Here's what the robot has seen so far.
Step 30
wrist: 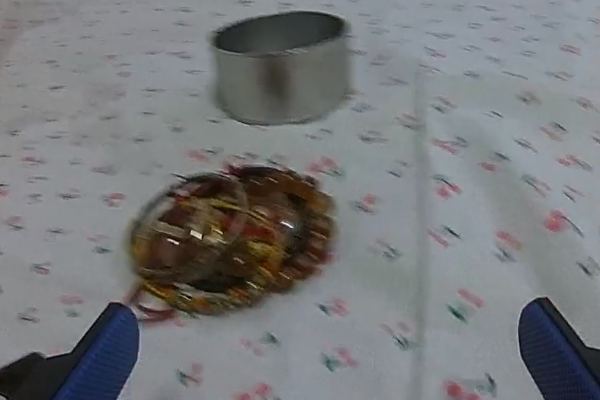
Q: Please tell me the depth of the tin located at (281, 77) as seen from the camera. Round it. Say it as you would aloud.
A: twenty-nine centimetres
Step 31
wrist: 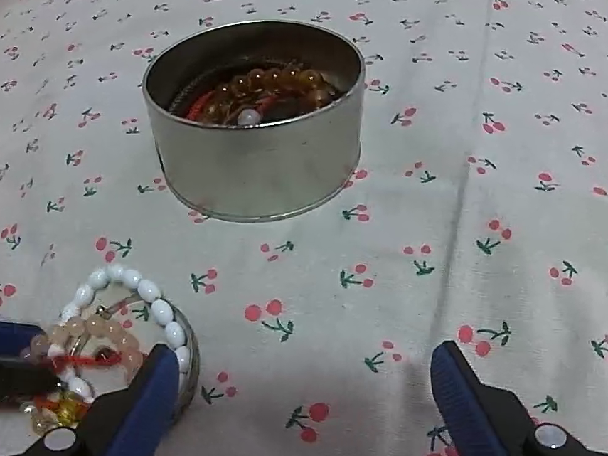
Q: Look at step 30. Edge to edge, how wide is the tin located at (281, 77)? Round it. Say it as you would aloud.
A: nine centimetres
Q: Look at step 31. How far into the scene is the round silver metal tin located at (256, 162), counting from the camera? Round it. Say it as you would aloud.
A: sixteen centimetres
